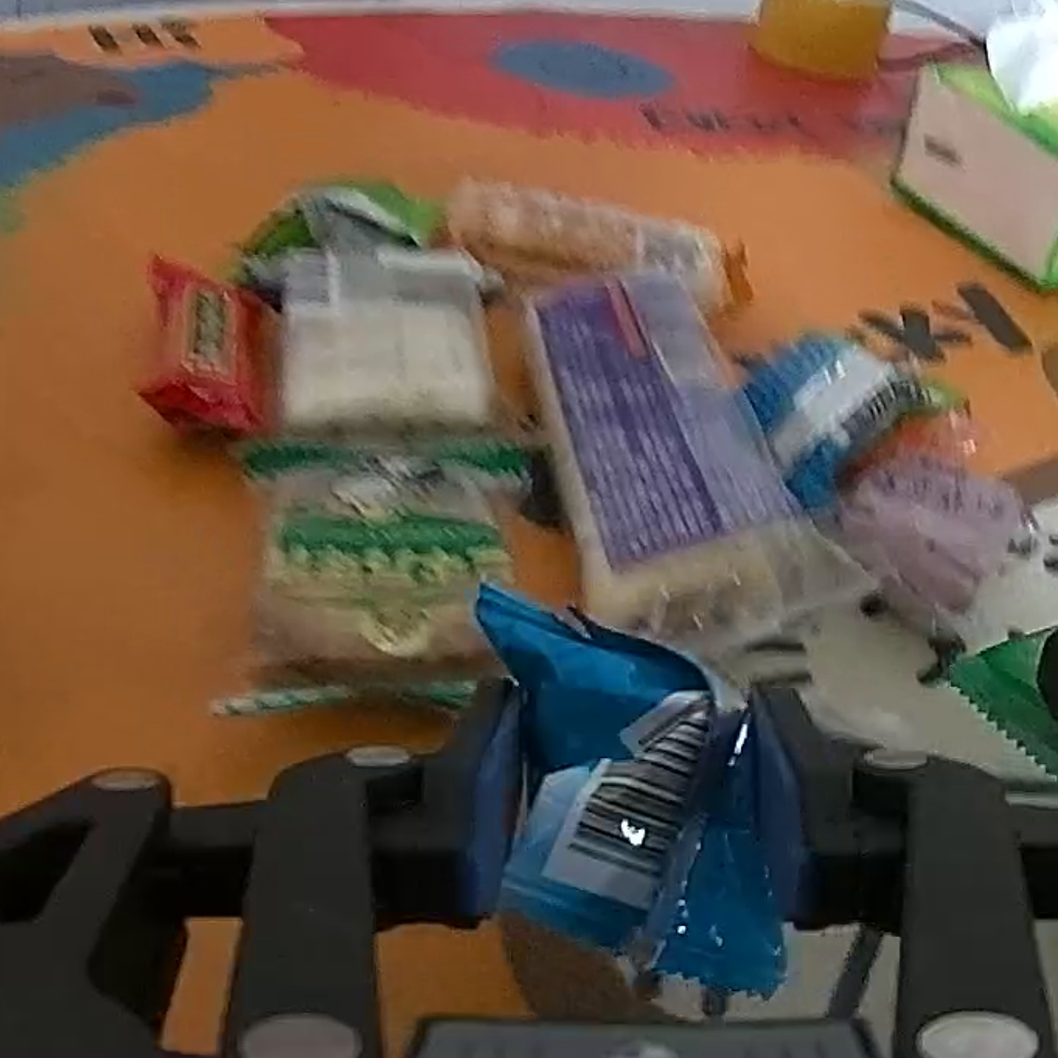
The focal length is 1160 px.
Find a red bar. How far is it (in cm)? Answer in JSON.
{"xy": [205, 368], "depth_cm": 25.0}
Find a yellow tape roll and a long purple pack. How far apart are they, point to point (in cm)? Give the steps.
Yellow tape roll: at (819, 19), depth ≈ 61.8 cm
Long purple pack: at (653, 438), depth ≈ 24.6 cm
Difference in the image plane ≈ 25.5 cm
Depth difference = 61.8 − 24.6 = 37.2 cm
Distance = √(difference in the image plane² + depth difference²) = √(25.5² + 37.2²) = 45.1 cm
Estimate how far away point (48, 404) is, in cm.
25.5
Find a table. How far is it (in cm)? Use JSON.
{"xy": [62, 392], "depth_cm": 26.0}
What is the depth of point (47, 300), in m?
0.292
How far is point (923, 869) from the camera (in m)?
0.082
